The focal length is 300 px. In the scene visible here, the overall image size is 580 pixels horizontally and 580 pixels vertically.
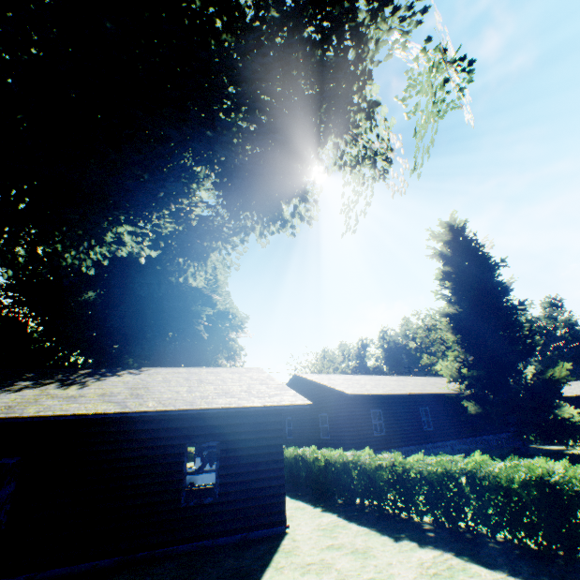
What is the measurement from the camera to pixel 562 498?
20.3ft

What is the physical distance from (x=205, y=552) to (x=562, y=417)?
24.1 metres

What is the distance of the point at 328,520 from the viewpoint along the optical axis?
32.6 ft

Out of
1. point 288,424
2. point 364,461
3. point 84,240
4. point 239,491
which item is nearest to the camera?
point 84,240

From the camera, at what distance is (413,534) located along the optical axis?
27.0 ft

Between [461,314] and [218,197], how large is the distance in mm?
23361

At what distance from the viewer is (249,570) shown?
6.87 metres

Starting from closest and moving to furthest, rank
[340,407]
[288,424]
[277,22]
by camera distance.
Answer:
[277,22]
[340,407]
[288,424]

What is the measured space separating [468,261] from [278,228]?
76.0ft

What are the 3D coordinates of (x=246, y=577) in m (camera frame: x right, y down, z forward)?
(-0.94, 6.31, 6.53)

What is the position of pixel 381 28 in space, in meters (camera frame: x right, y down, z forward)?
(2.76, -7.83, 9.03)

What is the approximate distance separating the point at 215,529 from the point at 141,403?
13.7 feet

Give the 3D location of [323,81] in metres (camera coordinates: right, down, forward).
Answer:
(0.90, -5.58, 8.05)

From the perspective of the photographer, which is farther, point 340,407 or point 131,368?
point 340,407

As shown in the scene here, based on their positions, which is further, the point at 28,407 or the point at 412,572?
the point at 28,407

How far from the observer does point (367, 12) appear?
29.4 feet

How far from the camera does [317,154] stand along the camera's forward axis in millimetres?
12522

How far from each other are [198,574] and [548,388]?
23.2 metres

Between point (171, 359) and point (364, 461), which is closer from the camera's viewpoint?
point (364, 461)

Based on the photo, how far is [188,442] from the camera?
360 inches

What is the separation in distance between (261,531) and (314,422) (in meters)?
13.8

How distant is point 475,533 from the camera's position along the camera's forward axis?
7.69 meters

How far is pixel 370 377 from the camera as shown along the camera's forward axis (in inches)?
1061
